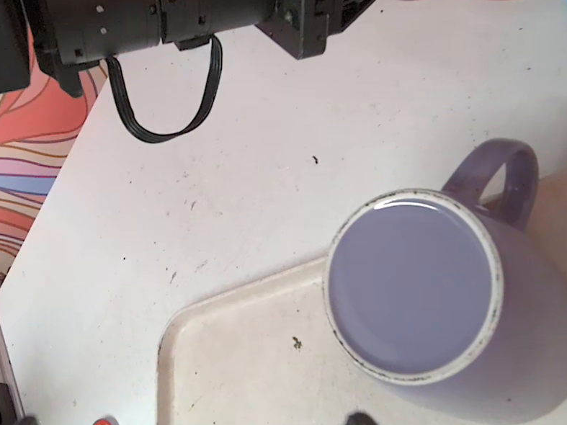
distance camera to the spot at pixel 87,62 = 20.1 centimeters
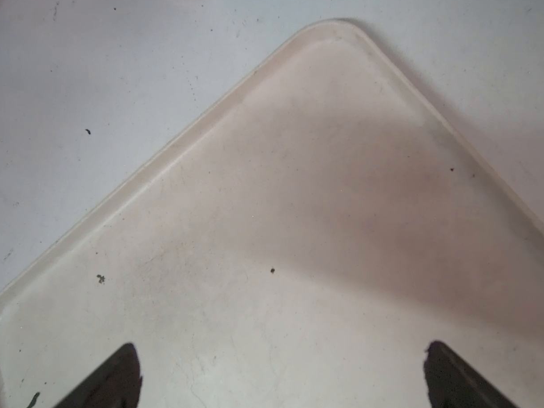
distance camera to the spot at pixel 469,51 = 17.4 centimeters
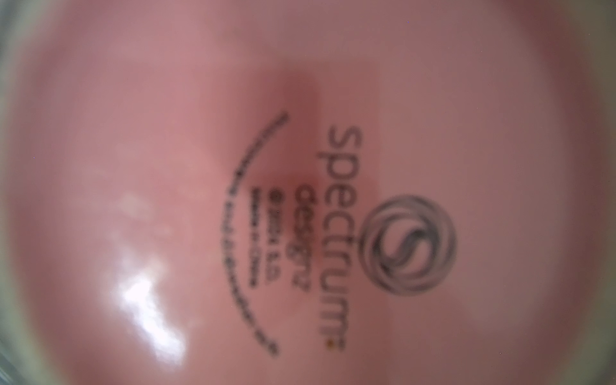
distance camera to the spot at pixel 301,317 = 4.1 centimeters
